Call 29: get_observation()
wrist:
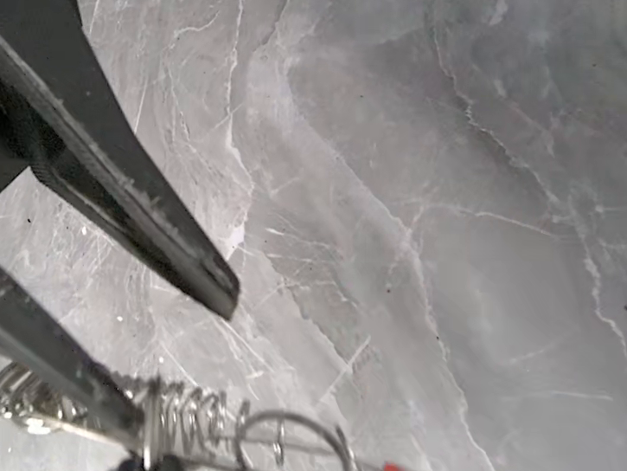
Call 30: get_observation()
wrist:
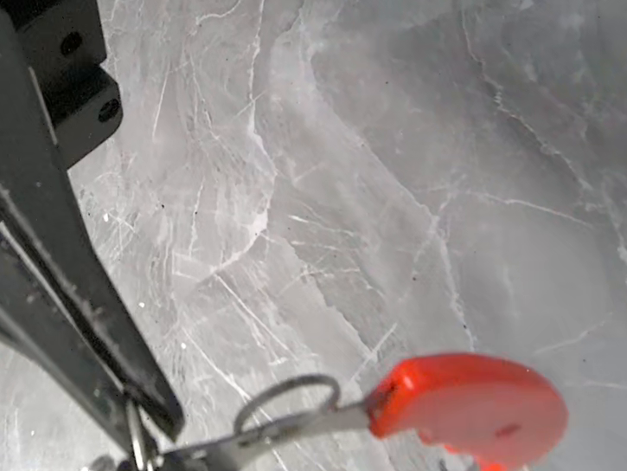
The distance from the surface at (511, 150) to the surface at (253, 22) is 0.200 m.
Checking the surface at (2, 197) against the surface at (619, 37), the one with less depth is the surface at (2, 197).
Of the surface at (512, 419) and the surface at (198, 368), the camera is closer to the surface at (512, 419).
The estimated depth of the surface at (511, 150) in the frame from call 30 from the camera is 0.402 m.
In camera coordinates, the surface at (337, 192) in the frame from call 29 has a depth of 0.406 m.
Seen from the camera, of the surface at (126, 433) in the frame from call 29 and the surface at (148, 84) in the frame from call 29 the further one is the surface at (148, 84) in the frame from call 29.
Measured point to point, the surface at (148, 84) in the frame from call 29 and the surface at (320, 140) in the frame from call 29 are 0.145 m apart.
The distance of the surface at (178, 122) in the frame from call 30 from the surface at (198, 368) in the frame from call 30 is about 0.171 m.
